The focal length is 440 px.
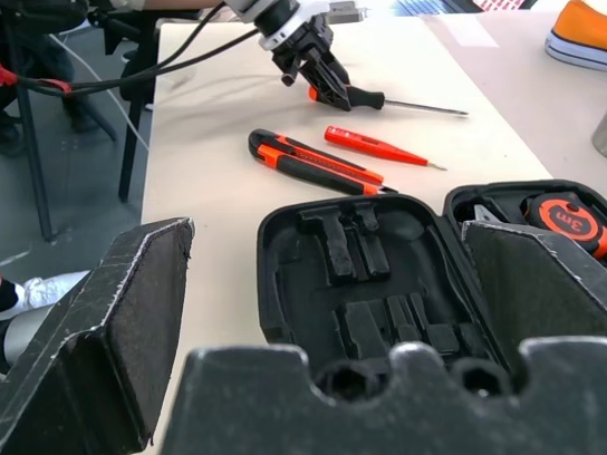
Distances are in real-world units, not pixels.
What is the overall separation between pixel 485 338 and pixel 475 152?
0.237 meters

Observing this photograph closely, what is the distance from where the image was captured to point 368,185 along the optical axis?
394mm

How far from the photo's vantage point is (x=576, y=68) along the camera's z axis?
1.939 feet

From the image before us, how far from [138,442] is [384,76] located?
549mm

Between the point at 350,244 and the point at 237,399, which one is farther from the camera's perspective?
the point at 350,244

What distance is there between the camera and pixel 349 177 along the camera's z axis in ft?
1.307

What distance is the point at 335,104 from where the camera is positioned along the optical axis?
19.31 inches

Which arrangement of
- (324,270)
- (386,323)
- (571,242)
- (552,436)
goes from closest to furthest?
(552,436) < (571,242) < (386,323) < (324,270)

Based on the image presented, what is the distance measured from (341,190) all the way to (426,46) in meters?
0.343

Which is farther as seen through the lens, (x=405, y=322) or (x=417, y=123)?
(x=417, y=123)

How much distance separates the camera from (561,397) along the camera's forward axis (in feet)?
0.150

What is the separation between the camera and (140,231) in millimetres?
80

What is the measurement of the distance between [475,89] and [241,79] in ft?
0.944

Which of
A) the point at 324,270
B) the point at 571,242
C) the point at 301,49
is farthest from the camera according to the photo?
the point at 301,49

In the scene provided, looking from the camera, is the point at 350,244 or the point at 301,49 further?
the point at 301,49

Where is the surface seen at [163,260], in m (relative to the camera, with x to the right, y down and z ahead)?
(-0.025, 0.006, 0.081)

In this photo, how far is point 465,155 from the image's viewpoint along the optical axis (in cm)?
44.9

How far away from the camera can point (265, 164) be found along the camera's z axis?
43.1 cm

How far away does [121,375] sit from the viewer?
61 millimetres

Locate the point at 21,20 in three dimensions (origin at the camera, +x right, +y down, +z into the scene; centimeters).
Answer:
(-21.9, -16.2, 33.8)

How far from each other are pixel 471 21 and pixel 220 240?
0.570 m

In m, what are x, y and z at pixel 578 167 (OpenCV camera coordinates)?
(0.278, -0.061, 0.444)

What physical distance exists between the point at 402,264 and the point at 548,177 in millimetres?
209
